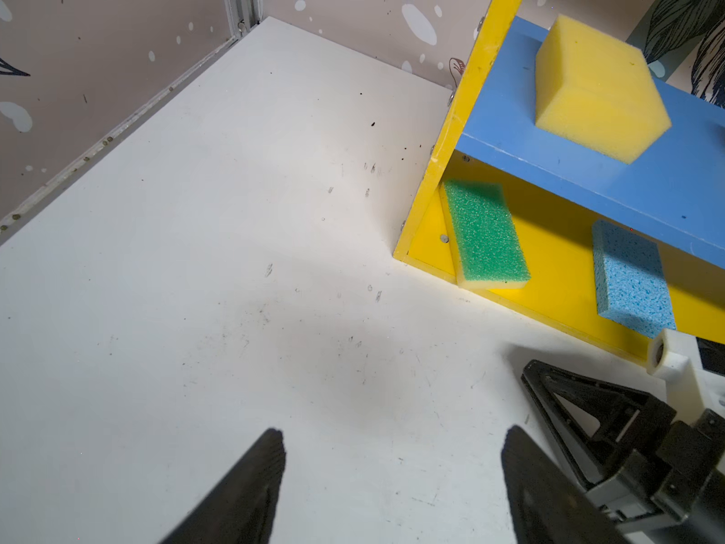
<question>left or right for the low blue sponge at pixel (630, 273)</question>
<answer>Right.</answer>
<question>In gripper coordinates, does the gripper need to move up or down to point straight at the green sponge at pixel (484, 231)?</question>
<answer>Down.</answer>
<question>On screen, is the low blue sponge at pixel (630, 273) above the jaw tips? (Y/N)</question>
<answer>Y.</answer>
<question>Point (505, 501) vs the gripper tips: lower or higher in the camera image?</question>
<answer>Lower.</answer>
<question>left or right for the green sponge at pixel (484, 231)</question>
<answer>Right.</answer>
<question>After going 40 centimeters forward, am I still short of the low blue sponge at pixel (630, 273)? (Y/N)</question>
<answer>N.</answer>
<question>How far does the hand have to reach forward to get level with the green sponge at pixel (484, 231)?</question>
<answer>~223 millimeters.</answer>
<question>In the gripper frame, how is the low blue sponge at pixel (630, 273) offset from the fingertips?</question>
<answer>Right by 257 millimeters; down by 67 millimeters; forward by 227 millimeters.</answer>
